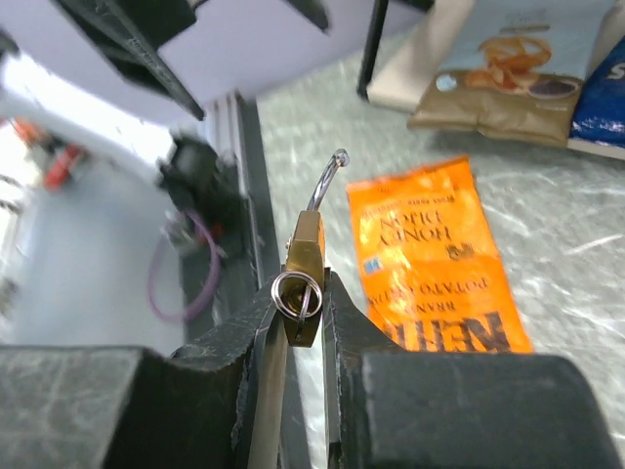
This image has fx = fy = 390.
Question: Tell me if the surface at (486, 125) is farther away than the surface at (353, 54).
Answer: no

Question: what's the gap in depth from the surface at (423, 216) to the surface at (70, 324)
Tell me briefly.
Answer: Relative to the surface at (423, 216), the surface at (70, 324) is further back by 16.2cm.

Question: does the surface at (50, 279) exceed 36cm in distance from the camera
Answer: yes

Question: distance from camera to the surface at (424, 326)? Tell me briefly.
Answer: From where the picture was taken, the surface at (424, 326) is about 39.9cm away.

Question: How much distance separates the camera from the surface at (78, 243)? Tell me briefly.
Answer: From the viewpoint of this photo, the surface at (78, 243) is 73.6cm away.

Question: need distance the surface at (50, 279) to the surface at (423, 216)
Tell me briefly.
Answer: Measured in 3D, the distance from the surface at (50, 279) to the surface at (423, 216) is 68.6cm.

